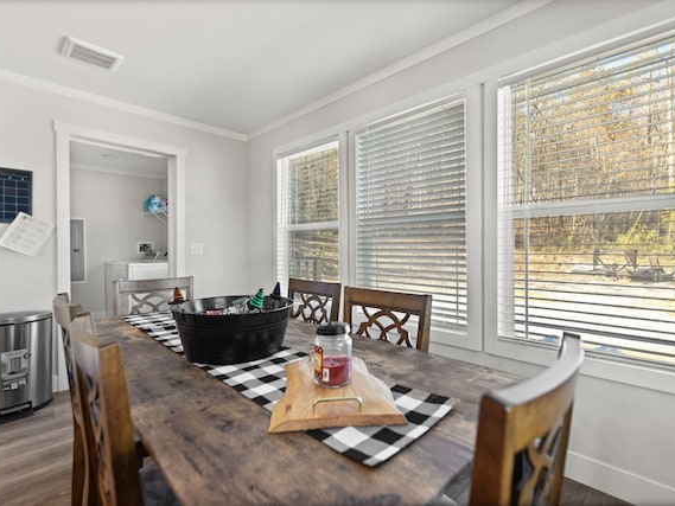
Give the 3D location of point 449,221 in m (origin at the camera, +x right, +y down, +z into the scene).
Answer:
(0.71, -0.20, 2.25)

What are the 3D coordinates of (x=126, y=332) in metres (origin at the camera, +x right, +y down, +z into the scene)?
(-0.97, 0.37, 1.69)

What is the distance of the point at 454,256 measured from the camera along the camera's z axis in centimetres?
221

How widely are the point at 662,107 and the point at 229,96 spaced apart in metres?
2.86

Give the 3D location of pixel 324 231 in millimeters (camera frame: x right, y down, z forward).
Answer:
(-112, -190, 3201)

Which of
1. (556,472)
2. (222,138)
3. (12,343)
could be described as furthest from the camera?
(222,138)

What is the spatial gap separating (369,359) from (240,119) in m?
3.05

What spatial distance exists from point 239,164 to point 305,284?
2.33m

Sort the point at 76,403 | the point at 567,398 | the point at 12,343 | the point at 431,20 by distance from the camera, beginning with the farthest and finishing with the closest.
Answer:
the point at 12,343 → the point at 431,20 → the point at 76,403 → the point at 567,398

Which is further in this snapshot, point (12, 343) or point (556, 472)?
point (12, 343)

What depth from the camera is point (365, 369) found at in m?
1.14

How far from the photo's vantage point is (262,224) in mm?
3891

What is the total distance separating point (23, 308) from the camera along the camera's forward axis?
2767 millimetres

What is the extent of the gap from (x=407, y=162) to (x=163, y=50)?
1.75 metres

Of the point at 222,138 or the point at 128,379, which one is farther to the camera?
the point at 222,138

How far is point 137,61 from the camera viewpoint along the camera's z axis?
8.16 ft

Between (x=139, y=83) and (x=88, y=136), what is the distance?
677 millimetres

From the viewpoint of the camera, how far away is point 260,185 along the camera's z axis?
391 cm

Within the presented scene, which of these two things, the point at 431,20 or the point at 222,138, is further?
the point at 222,138

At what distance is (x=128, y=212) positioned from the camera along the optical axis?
6.15 metres

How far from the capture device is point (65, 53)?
2.38 m

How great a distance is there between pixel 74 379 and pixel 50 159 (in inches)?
102

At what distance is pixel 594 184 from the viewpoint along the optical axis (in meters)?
1.68
